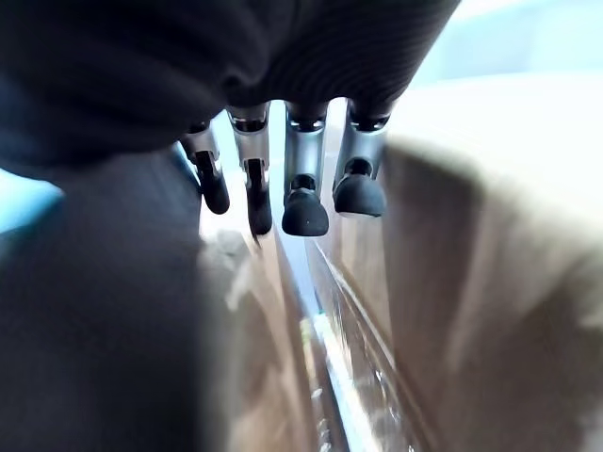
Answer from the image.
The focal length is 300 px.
### Length of the straight line joining the surface at x=428, y=321 and the surface at x=54, y=285? Measure in centimetres. Spell it out.
Fourteen centimetres.

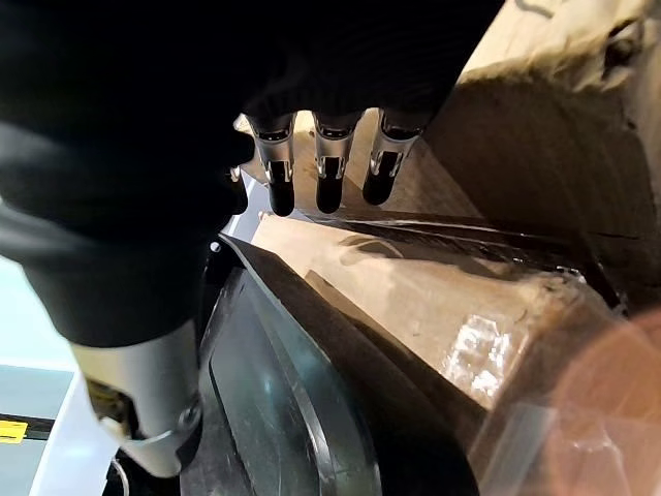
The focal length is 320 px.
### Length of the straight line joining the surface at x=570, y=167 and the surface at x=151, y=401? Measure in centimetres. Spell it out.
Fifteen centimetres.

